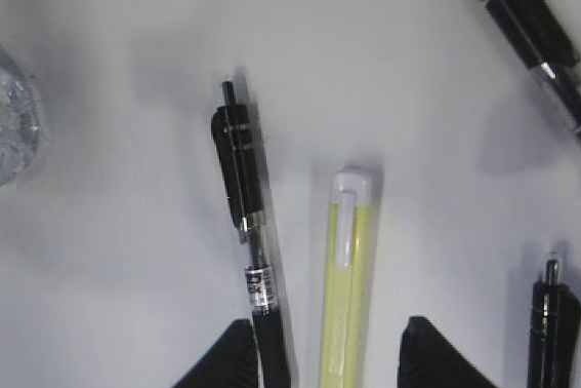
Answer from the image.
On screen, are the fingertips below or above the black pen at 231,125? Below.
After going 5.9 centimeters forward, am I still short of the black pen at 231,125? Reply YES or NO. YES.
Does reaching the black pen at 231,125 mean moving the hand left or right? Left.
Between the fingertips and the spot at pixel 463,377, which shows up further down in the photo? The spot at pixel 463,377.
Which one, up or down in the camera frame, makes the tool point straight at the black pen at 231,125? Up.
